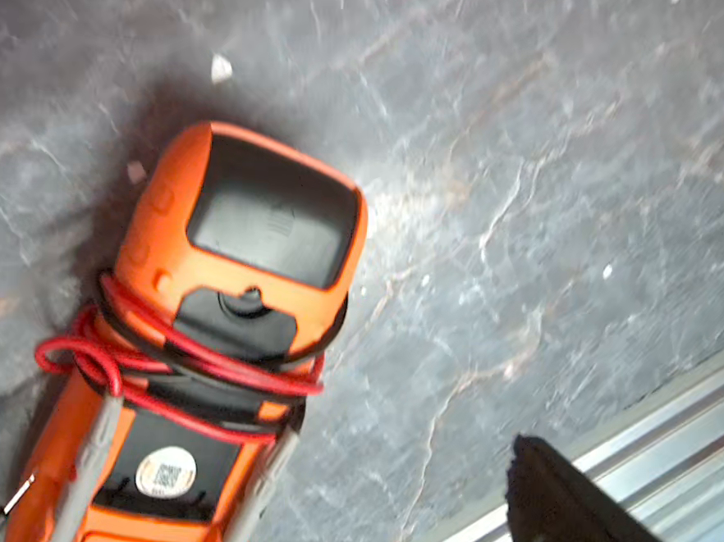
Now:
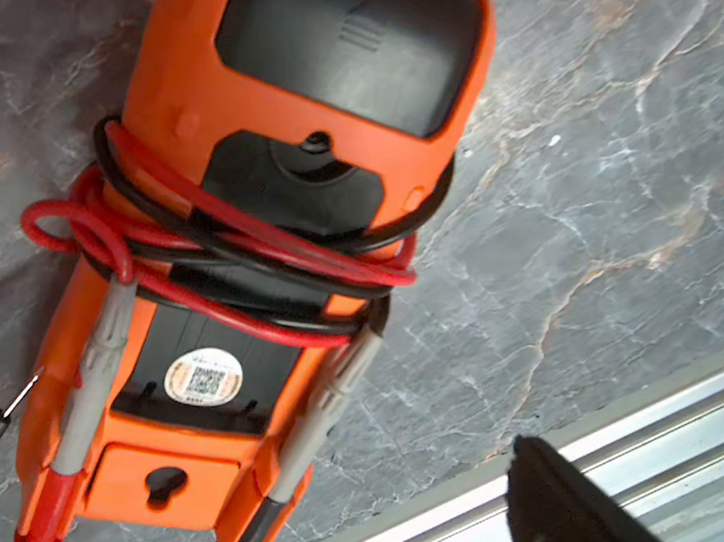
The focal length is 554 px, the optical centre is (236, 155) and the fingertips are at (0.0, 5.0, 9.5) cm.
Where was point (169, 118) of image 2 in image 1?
[152, 278]
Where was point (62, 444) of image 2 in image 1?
[55, 529]
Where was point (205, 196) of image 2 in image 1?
[174, 331]
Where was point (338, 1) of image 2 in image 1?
[265, 202]
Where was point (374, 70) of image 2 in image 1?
[289, 245]
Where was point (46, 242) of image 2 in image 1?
[47, 366]
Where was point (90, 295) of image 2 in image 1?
[85, 407]
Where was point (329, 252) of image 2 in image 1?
[261, 371]
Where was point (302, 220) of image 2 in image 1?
[240, 349]
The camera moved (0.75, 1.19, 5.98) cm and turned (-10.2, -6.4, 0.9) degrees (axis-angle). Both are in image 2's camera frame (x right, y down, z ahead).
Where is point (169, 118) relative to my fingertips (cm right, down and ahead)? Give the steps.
Same point in image 1: (152, 278)
Lens distortion: small, but non-square pixels can throw off triangulation
Estimated depth ~ 11.4 cm
Right of the camera = (x - centre x) * depth / focal length = (169 - 236) * 11.4 / 554 = -1.4 cm
Down from the camera = (y - centre y) * depth / focal length = (118 - 155) * 11.4 / 554 = -0.8 cm
From the fingertips = (right, down, depth) - fingertips = (-1.4, -0.8, 11.4) - (0.0, 5.0, 9.5) = (-1.4, -5.8, 1.9) cm
Would the fingertips close on that exact spot? no
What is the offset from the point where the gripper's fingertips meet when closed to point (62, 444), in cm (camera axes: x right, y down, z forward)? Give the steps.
Same point in image 1: (55, 529)
Lens distortion: small
Without the rotation = (55, 529) rotated by (10.2, 6.4, -0.9) degrees = (139, 394)
Disparity in x = 139 - 62 = 77 px
Pixels from centre = 139 - 236 = -97 px
Depth = (focal length * move right - pixels from centre * move ahead) / disparity = (554 * 0.75 - (-97) * 5.98) / 77 = (415.5 - (-580.06)) / 77 = 995.56 / 77 = 12.9 cm
Right of the camera ~ -4.1 cm
Down from the camera ~ 6.3 cm
From the fingertips = (right, down, depth) - fingertips = (-4.1, 6.3, 12.9) - (0.0, 5.0, 9.5) = (-4.1, 1.3, 3.4) cm
Would the fingertips close on that exact spot? no
